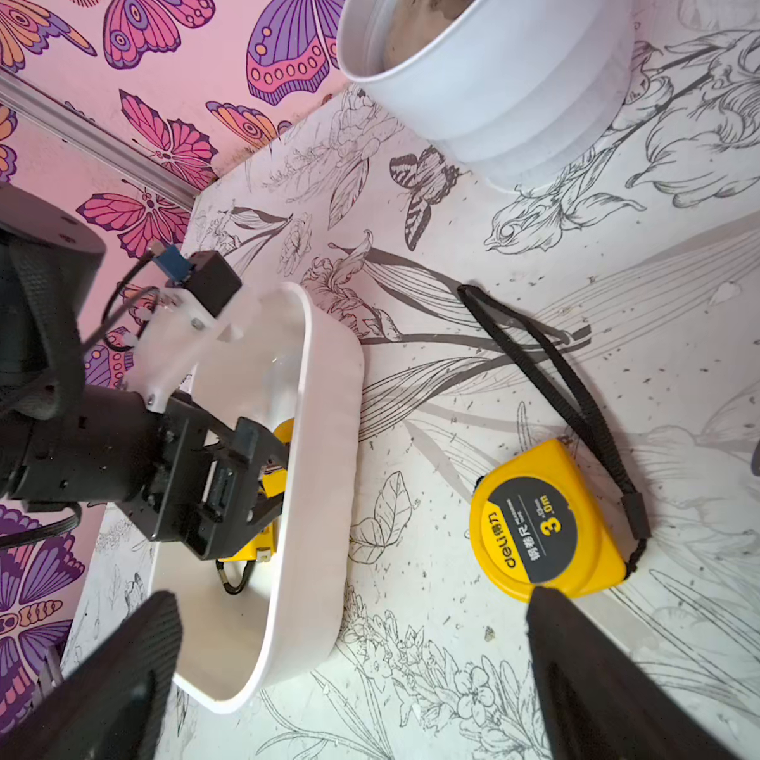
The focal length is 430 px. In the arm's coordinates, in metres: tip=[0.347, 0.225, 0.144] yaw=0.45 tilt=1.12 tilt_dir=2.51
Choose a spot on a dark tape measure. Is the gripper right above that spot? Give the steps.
Dark tape measure: at (538, 531)
Where the gripper would land: (576, 611)
Gap right in the picture ≈ 0.000 m
Gap up in the picture ≈ 0.028 m
Picture right, in the arm's axes = (cos(yaw), sin(yaw)) = (cos(0.45), sin(0.45)) = (0.900, 0.435)
Picture up, in the arm's axes = (-sin(yaw), cos(yaw)) = (-0.435, 0.900)
Move = gap right × picture right + gap up × picture up = 0.000 × (0.900, 0.435) + 0.028 × (-0.435, 0.900) = (-0.012, 0.025) m
Goal = tip + move = (0.347, 0.225) + (-0.012, 0.025) = (0.335, 0.250) m
Length of the move = √((-0.012)² + 0.025²) = 0.028 m
Lined up (within 0.02 m)? 0.028 ≥ 0.02, so no
